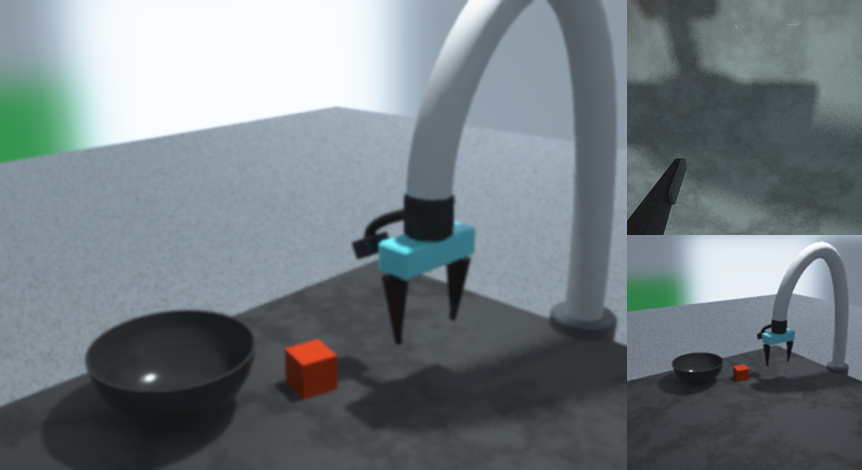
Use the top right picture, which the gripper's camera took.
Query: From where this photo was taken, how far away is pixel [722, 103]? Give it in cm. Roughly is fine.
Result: about 16 cm
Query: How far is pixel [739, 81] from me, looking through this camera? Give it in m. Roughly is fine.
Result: about 0.16 m
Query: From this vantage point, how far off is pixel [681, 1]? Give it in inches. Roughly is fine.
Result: about 5 in
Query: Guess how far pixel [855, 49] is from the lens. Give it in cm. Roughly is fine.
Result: about 15 cm
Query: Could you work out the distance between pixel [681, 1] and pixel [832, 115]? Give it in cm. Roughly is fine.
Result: about 14 cm
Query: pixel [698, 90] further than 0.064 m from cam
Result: yes
